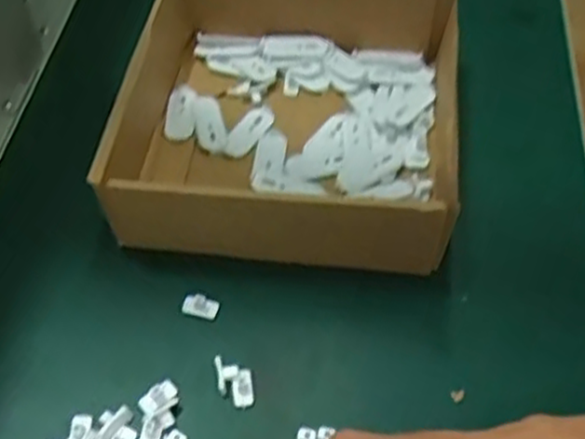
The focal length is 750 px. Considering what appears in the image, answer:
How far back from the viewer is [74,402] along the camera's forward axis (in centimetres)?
42.0

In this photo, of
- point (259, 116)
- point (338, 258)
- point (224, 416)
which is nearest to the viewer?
point (224, 416)

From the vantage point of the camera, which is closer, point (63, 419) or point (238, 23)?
point (63, 419)

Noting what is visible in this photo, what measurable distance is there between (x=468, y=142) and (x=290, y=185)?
124mm

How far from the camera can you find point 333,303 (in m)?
0.440

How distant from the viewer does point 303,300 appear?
0.439 metres

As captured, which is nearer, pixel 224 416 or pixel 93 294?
pixel 224 416

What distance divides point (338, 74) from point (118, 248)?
204 millimetres

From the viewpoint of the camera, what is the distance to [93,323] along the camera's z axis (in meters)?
0.443

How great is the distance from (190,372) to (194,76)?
247mm

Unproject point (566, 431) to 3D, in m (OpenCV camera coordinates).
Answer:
(0.118, 0.091, 0.320)

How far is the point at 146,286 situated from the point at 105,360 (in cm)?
4.9

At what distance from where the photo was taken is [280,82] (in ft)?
1.786

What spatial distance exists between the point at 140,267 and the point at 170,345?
2.21 inches

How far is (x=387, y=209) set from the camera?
0.398 meters

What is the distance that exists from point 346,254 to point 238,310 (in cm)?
7.1

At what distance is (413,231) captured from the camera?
414mm

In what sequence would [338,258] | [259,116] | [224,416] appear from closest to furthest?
[224,416] < [338,258] < [259,116]

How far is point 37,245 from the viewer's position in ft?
1.580

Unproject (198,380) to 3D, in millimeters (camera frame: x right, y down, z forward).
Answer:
(-51, 88, 407)

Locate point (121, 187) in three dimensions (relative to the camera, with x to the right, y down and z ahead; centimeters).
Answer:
(-9.2, -1.7, 40.3)

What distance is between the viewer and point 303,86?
54.0 centimetres
